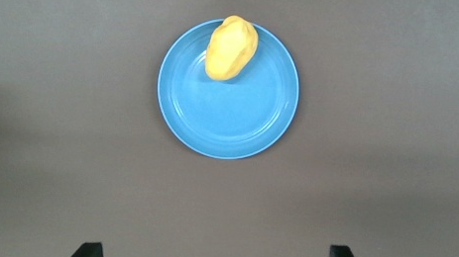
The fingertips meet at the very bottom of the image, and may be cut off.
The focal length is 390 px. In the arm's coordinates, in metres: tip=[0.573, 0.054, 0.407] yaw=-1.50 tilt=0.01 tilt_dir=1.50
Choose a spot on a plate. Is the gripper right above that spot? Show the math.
Plate: at (233, 118)
Going straight down, the gripper lands at: (237, 123)
Gap right in the picture ≈ -0.006 m
Gap up in the picture ≈ 0.008 m
Picture right, in the arm's axes = (cos(yaw), sin(yaw)) = (cos(-1.50), sin(-1.50)) = (0.071, -0.997)
Picture up, in the arm's axes = (-sin(yaw), cos(yaw)) = (0.997, 0.071)
Move = gap right * picture right + gap up * picture up = -0.006 * (0.071, -0.997) + 0.008 * (0.997, 0.071) = (0.008, 0.007) m
New position = tip + move = (0.573, 0.054) + (0.008, 0.007) = (0.581, 0.061) m
Distance to move = sqrt(0.008^2 + 0.007^2) = 0.011 m
Lined up (within 0.02 m)? 0.011 < 0.02, so yes
